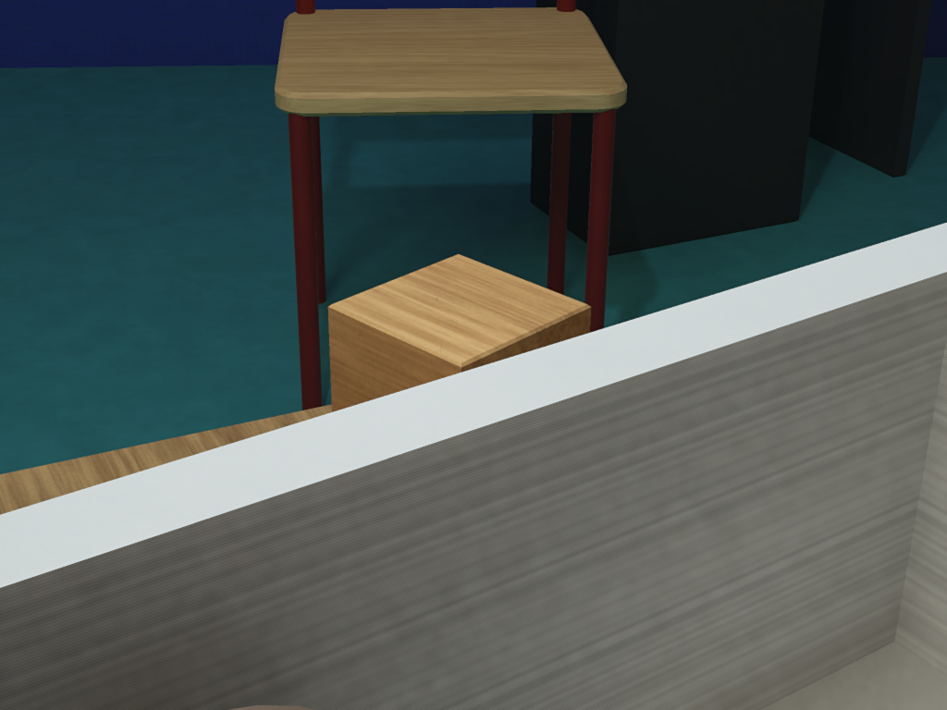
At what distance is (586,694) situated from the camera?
0.219m

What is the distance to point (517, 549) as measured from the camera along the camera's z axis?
0.649ft

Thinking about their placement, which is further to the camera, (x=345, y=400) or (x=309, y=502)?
(x=345, y=400)

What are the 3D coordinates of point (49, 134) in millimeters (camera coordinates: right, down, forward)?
(-875, -455, 3080)

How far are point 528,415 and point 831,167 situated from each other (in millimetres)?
2871

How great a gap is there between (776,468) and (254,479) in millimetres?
87

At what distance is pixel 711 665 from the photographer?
0.768 ft

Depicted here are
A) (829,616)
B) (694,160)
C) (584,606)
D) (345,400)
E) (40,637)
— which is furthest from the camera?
(694,160)

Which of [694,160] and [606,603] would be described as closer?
[606,603]

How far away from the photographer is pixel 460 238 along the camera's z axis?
2602mm

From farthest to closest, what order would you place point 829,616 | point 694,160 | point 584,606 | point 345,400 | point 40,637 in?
point 694,160 > point 345,400 > point 829,616 > point 584,606 > point 40,637

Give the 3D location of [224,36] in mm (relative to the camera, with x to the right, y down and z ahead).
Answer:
(-586, -750, 3511)

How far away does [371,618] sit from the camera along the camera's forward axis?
0.614 feet

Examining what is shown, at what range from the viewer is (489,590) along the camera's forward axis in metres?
0.198

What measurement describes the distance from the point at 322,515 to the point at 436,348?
113mm

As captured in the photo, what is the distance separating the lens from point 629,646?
0.722 feet

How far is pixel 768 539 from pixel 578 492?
44 millimetres

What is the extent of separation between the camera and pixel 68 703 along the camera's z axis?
0.165 metres

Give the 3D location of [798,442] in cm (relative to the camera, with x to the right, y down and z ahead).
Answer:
(4.9, 1.3, 22.5)

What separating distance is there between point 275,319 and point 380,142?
847mm

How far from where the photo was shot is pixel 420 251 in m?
2.549

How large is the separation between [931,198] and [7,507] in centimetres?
269.4

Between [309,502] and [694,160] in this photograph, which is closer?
[309,502]
